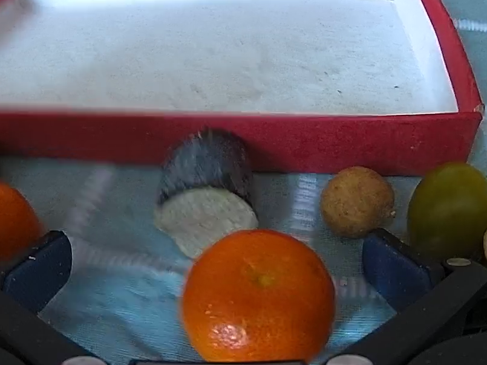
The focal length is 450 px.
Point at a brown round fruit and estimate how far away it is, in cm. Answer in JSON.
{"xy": [358, 197], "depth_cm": 14.9}
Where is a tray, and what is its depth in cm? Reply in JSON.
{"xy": [334, 69], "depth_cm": 24.8}
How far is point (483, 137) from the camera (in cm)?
19.4
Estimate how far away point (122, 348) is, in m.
0.13
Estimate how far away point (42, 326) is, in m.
0.07
